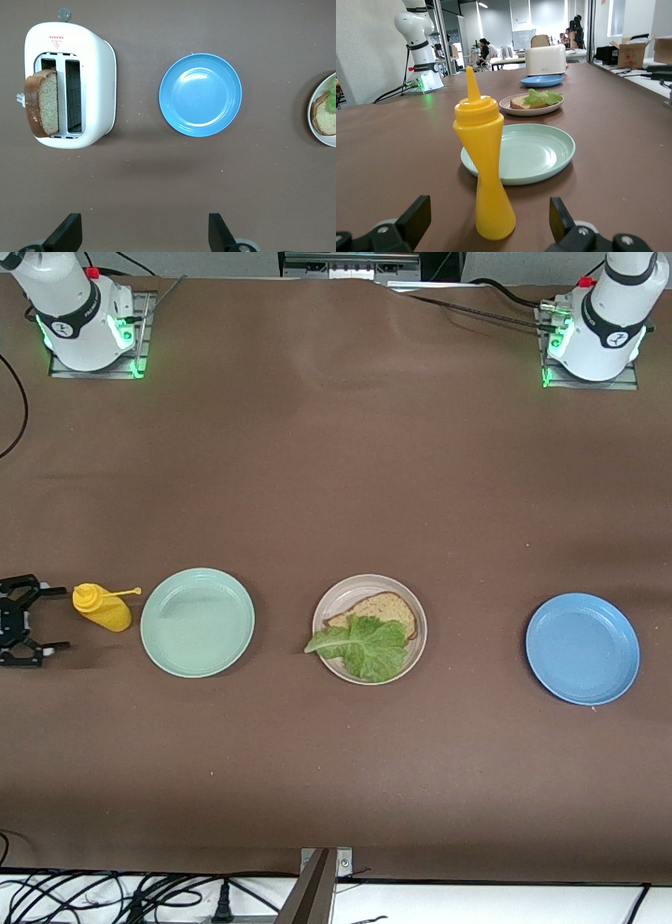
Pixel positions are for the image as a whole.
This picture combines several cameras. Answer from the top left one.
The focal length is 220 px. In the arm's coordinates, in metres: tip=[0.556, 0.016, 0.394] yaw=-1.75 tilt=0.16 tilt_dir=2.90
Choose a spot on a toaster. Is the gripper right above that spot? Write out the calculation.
Toaster: at (99, 73)
Spot straight below the gripper: (156, 121)
Offset right in the picture ≈ -0.096 m
Offset up in the picture ≈ 0.117 m
Picture right, in the arm's axes = (cos(yaw), sin(yaw)) = (cos(-1.75), sin(-1.75)) = (-0.178, -0.984)
Picture up, in the arm's axes = (-sin(yaw), cos(yaw)) = (0.984, -0.178)
Move = offset right × picture right + offset up × picture up = -0.096 × (-0.178, -0.984) + 0.117 × (0.984, -0.178) = (0.132, 0.074) m
Goal = tip + move = (0.556, 0.016) + (0.132, 0.074) = (0.688, 0.090) m
Distance to move = √(0.132² + 0.074²) = 0.151 m
Lined up (within 0.02 m)? 0.151 ≥ 0.02, so no
